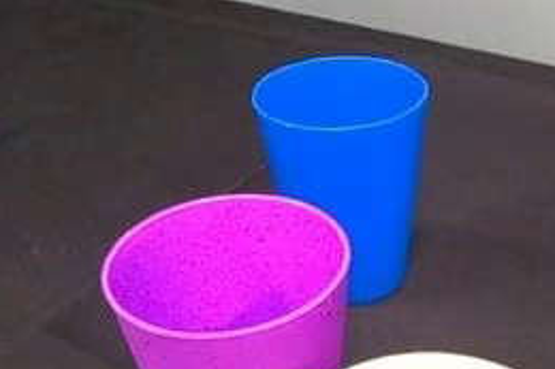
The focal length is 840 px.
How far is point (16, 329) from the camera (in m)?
0.325
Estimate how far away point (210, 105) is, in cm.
49.0
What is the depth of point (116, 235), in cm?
37.7
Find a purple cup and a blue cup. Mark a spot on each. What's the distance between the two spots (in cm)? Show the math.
Purple cup: at (227, 286), depth: about 25.4 cm
Blue cup: at (325, 105), depth: about 33.4 cm
Gap across the image: about 7.4 cm
Depth gap = 33.4 - 25.4 = 8.0 cm
Distance = sqrt(gap across the image^2 + depth gap^2) = sqrt(7.4^2 + 8.0^2) = 10.9 cm
